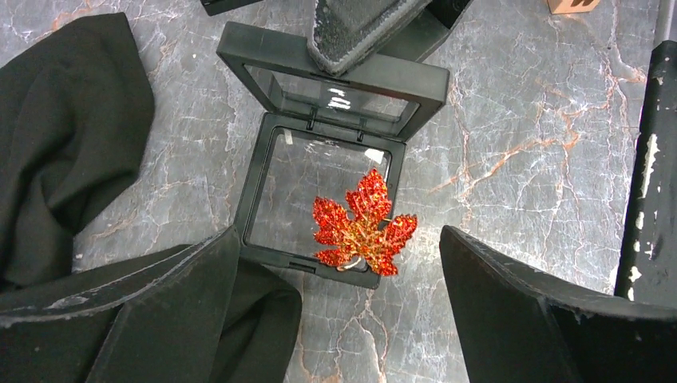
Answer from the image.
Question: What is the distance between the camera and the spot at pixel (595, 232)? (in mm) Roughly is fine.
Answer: 205 mm

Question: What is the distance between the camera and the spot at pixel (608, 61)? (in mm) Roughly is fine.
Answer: 238 mm

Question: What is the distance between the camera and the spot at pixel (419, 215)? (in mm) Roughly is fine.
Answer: 208 mm

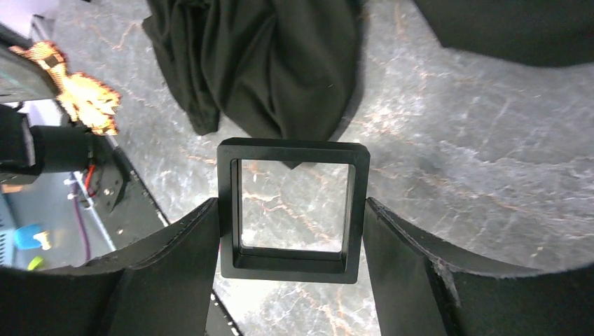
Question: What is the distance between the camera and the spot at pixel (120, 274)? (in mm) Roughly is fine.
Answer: 60 mm

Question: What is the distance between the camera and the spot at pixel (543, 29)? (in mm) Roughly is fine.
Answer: 134 mm

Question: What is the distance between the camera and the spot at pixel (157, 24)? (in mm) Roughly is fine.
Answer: 273 mm

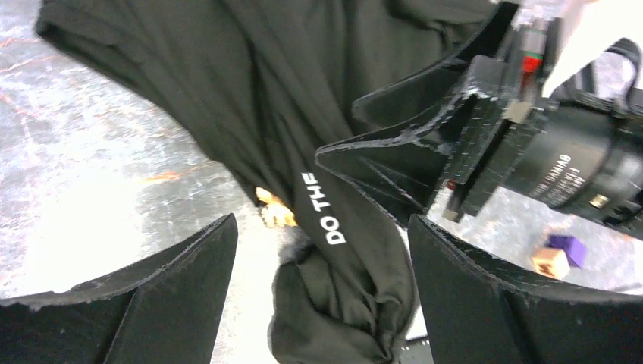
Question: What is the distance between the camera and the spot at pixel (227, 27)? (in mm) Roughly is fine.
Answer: 268 mm

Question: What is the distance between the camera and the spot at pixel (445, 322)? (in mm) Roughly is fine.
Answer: 103 mm

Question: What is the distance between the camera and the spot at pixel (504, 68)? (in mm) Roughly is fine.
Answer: 119 mm

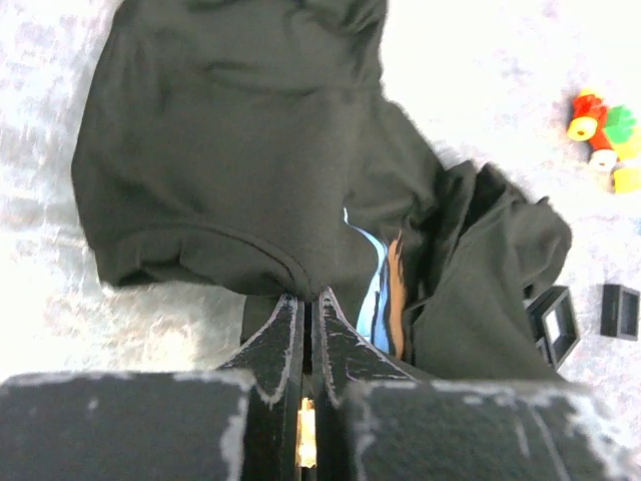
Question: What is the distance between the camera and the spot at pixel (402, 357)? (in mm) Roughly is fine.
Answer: 336 mm

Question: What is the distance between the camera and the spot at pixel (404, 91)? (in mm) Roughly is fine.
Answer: 366 mm

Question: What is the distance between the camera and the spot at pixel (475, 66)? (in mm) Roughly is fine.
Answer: 425 mm

